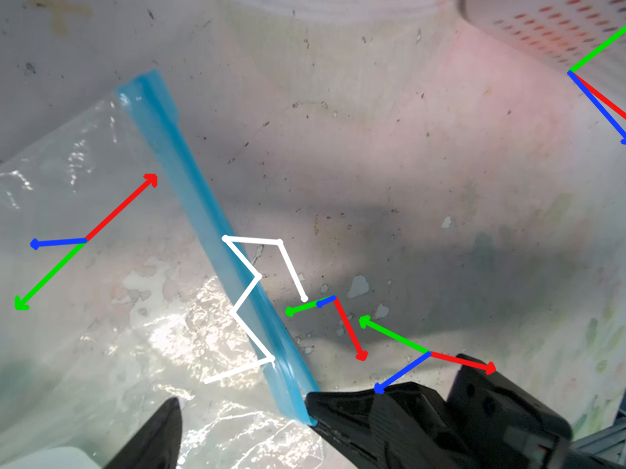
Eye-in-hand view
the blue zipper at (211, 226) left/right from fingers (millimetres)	39 left
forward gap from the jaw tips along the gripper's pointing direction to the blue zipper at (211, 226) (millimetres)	93
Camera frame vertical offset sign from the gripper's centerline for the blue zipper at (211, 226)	up
